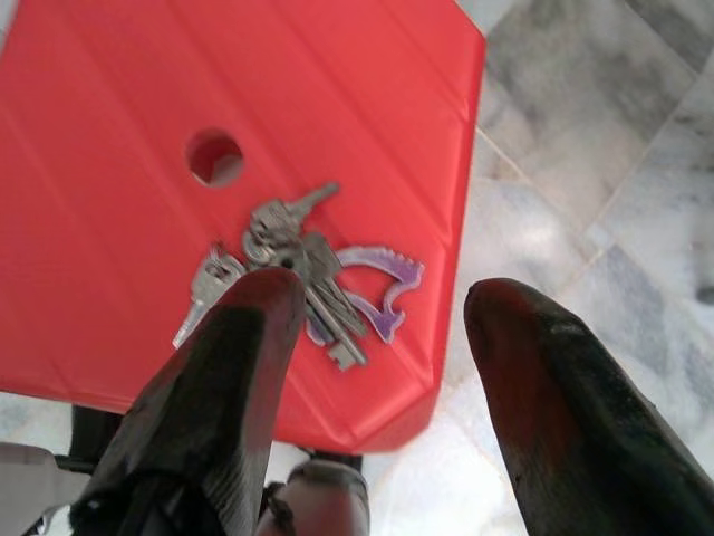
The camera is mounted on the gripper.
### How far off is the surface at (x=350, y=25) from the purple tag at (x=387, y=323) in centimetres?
16.2 centimetres.

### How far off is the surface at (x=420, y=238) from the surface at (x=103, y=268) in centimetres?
15.5 centimetres.

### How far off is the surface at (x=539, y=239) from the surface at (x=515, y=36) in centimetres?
33.5 centimetres.

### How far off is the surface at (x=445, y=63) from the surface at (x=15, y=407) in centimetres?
73.7 centimetres.

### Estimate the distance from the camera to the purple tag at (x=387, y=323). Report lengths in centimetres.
20.5 centimetres.

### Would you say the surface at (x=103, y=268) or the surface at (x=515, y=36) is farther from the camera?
The surface at (x=515, y=36).

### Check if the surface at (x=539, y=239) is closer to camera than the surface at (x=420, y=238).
No.

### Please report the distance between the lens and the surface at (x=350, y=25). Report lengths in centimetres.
24.2 centimetres.

